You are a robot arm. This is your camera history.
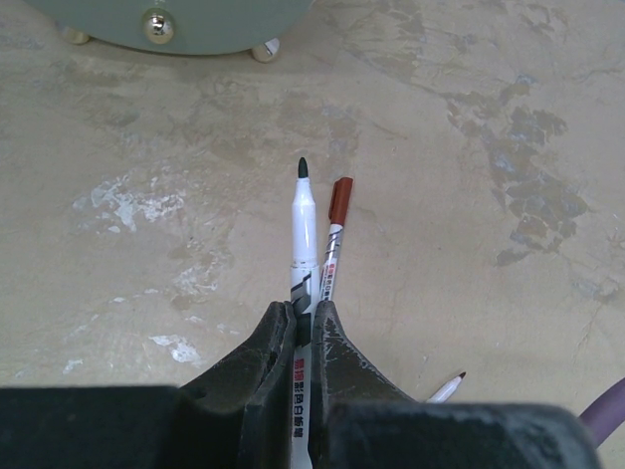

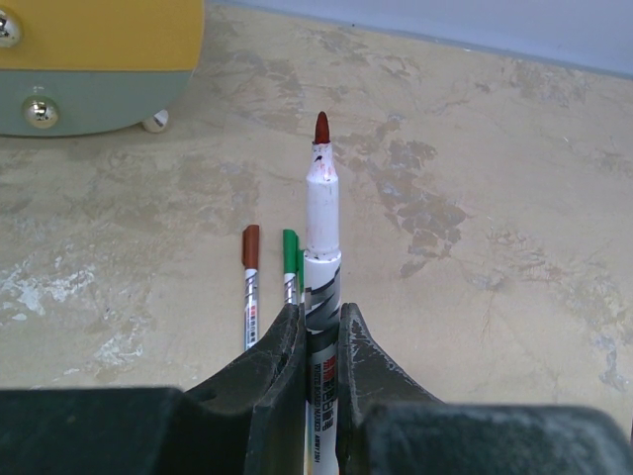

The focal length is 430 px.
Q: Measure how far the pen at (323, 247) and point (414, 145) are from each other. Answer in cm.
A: That's roughly 40.8 cm.
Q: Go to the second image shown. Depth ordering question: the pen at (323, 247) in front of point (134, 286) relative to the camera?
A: Yes.
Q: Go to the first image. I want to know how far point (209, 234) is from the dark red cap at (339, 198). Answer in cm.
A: Just about 10.7 cm.
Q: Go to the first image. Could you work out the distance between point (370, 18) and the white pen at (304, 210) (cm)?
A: I get 34.2 cm.
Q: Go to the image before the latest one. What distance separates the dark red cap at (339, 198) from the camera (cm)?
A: About 34.9 cm.
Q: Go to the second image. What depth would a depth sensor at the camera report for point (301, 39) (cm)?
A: I'd estimate 51.1 cm.
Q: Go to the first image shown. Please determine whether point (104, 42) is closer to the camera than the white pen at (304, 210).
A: No.
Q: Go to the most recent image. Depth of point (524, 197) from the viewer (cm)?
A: That's 49.3 cm.
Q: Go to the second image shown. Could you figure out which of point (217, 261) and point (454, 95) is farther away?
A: Point (454, 95) is further.
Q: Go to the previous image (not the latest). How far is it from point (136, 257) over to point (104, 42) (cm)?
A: 18.8 cm
